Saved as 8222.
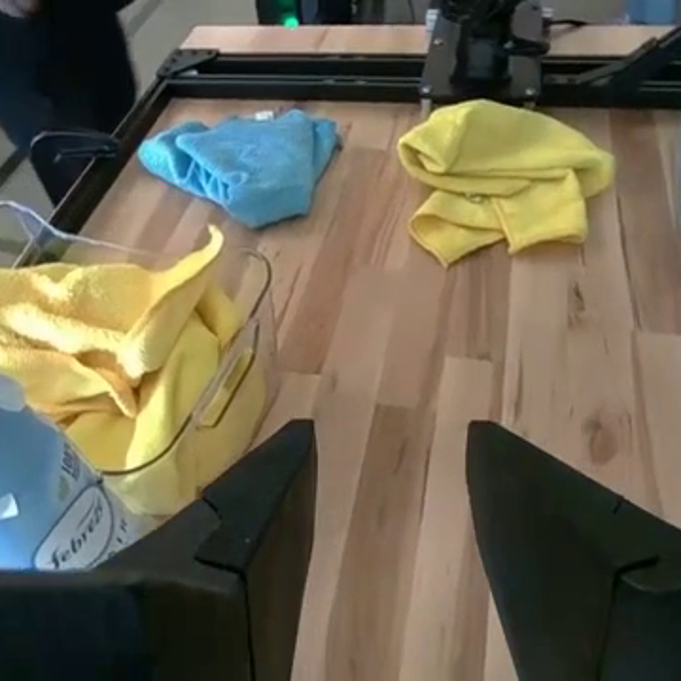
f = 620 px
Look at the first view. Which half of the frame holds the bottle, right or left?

left

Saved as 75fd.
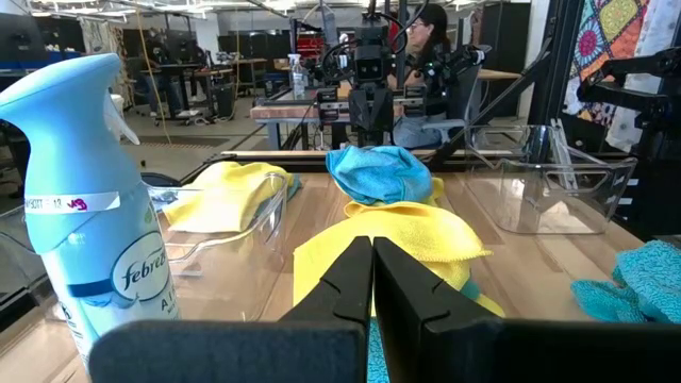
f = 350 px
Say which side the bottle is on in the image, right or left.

left

